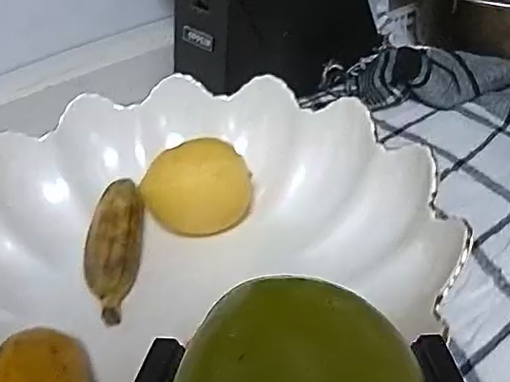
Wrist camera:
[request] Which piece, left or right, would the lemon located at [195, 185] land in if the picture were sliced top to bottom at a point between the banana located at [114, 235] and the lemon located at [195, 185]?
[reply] right
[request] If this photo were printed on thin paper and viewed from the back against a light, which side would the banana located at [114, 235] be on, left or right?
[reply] right
